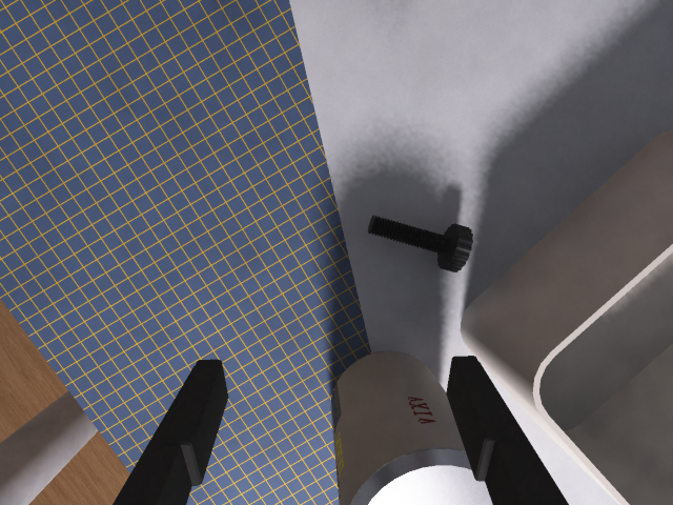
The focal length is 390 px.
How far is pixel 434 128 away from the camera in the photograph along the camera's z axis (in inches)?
9.47

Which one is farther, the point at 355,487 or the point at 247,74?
the point at 247,74

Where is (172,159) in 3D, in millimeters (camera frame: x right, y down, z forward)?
(-100, -57, 235)

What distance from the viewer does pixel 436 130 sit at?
24.1cm

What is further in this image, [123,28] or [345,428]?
[123,28]

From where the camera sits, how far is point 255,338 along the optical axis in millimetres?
252

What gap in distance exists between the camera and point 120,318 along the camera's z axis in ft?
0.805

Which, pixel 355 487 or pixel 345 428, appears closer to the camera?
pixel 355 487

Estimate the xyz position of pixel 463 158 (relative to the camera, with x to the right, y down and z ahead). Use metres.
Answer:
(0.080, -0.059, 0.244)

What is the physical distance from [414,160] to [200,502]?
27.0 cm

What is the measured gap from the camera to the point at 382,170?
24.2cm

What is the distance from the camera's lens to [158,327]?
0.813ft

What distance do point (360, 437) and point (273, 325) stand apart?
9.7 centimetres

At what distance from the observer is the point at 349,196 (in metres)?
0.243

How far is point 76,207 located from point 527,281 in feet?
0.901

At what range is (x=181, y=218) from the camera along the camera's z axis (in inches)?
9.45

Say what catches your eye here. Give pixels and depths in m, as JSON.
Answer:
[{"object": "bolt", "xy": [446, 245], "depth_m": 0.231}, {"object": "can", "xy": [399, 437], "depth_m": 0.163}]

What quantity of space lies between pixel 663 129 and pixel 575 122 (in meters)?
0.059
